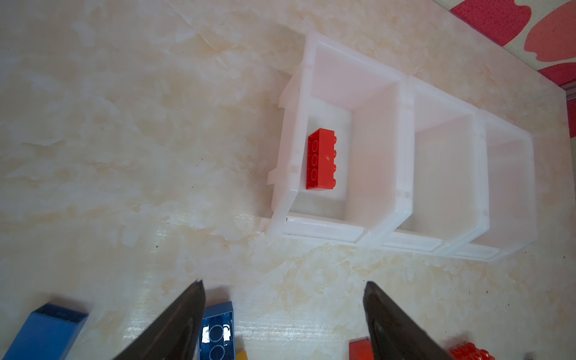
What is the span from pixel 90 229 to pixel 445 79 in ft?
1.801

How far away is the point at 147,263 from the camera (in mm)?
189

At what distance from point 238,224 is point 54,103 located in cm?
19.5

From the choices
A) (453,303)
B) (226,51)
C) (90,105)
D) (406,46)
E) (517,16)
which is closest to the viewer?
(90,105)

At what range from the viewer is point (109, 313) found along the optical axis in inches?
6.91

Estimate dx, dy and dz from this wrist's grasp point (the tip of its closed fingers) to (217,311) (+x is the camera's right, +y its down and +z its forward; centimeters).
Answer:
(-6.1, 6.7, 9.4)

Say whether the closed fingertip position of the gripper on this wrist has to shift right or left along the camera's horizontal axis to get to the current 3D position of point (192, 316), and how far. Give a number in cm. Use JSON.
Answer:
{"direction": "left", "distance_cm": 3.7}

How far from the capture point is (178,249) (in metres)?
0.199

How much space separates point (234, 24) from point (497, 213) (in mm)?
450

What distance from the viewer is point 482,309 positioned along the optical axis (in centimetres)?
33.0

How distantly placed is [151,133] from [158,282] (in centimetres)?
13.4

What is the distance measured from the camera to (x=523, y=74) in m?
0.467

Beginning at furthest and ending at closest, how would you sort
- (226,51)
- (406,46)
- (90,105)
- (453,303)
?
(406,46), (453,303), (226,51), (90,105)

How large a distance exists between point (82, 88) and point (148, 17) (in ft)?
0.316

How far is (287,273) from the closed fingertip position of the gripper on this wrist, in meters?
0.148

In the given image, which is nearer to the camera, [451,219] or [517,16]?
[451,219]

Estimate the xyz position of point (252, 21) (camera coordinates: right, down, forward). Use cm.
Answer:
(-4.1, -18.3, 25.5)

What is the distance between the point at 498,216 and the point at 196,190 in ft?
1.404

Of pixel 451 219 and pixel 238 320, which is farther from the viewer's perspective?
pixel 451 219

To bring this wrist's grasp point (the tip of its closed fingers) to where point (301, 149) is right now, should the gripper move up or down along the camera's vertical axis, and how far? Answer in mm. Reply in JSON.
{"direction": "up", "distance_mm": 71}

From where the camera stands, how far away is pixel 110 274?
179 millimetres

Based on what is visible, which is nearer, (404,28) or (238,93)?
(238,93)

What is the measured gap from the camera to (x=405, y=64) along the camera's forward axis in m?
0.340

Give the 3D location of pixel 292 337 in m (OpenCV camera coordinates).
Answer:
(0.009, 0.168, 0.225)

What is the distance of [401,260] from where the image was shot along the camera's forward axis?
288 millimetres

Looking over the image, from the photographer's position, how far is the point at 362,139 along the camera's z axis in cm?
25.5

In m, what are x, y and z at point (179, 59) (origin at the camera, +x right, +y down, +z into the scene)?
(-0.114, -0.119, 0.220)
